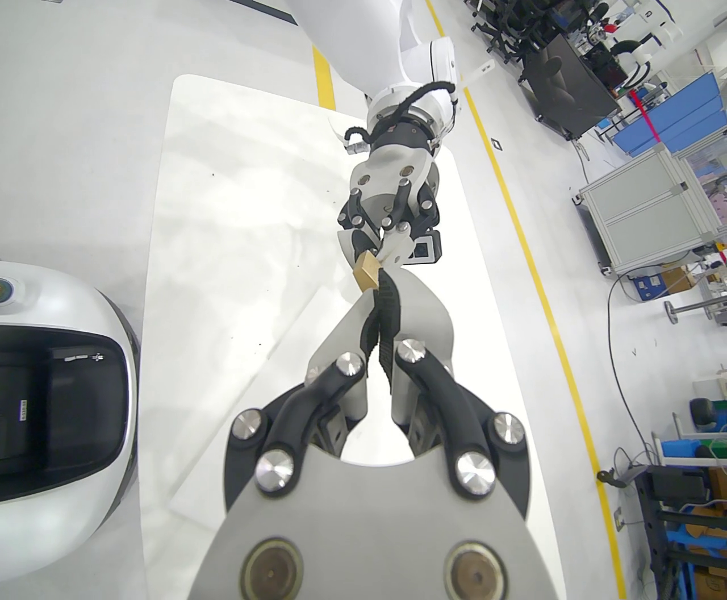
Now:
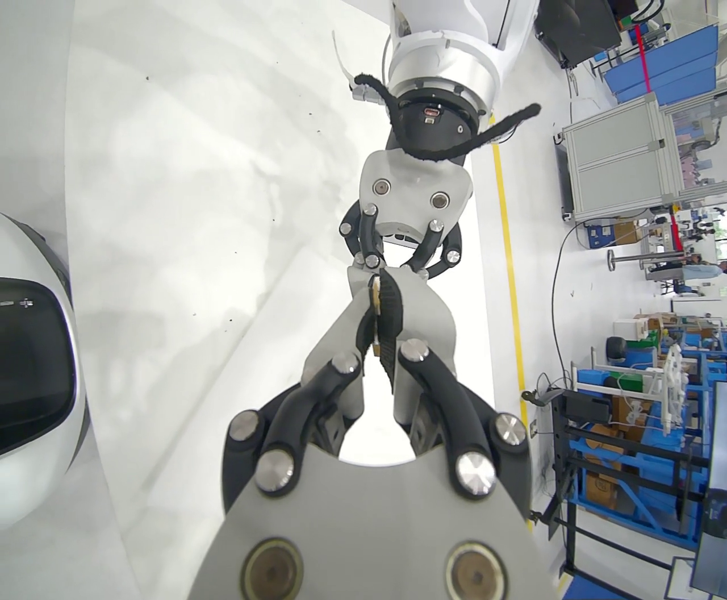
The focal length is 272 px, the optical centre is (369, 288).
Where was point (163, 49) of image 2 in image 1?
[224, 152]
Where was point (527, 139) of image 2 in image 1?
[546, 204]
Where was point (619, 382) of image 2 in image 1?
[712, 451]
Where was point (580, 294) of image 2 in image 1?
[644, 351]
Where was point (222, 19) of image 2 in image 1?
[264, 132]
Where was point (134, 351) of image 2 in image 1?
[180, 361]
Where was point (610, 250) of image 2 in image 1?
[666, 301]
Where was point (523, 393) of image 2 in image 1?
[599, 474]
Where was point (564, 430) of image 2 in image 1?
[656, 517]
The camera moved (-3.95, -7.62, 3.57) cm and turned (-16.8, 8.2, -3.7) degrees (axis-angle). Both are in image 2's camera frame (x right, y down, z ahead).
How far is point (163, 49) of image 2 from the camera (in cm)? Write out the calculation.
Match in image 1: (224, 152)
Lens distortion: too large to triangulate
Estimated depth ≈ 25.5 cm
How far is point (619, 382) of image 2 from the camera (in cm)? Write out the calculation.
Match in image 1: (712, 451)
Lens distortion: too large to triangulate
Estimated depth ≈ 258.8 cm
